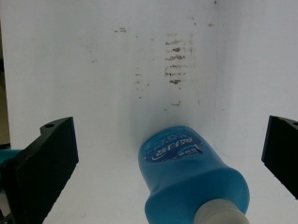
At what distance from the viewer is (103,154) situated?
12.13 inches

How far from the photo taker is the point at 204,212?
12.9 cm

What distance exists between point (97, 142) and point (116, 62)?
4.75 inches

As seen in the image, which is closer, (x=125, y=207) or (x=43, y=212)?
(x=43, y=212)

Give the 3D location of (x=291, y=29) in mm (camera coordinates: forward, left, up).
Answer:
(305, -214, 123)

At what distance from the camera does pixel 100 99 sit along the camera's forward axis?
296 mm

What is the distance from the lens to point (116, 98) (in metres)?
0.298

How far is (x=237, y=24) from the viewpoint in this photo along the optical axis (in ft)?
0.977

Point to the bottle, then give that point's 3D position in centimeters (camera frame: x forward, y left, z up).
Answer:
[188,179], at (15.3, -3.0, -5.0)

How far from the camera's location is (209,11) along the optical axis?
292 millimetres

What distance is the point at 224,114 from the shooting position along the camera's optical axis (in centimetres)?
31.5

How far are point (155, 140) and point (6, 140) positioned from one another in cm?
34.0

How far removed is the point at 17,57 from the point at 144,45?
0.177 metres

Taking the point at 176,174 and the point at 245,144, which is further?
the point at 245,144

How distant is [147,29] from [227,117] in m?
0.177

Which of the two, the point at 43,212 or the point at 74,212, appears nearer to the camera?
the point at 43,212

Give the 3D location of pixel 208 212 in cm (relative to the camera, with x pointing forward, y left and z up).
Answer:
(12.8, -3.7, -6.3)

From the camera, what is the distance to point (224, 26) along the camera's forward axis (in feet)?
0.973
